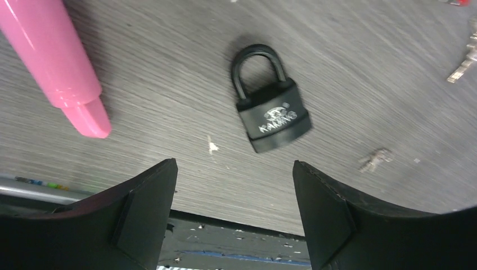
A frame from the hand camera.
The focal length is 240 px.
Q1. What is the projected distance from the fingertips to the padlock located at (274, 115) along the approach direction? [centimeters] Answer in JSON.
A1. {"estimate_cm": 5.7}

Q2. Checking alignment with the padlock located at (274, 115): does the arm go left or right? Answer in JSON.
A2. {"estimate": "right"}

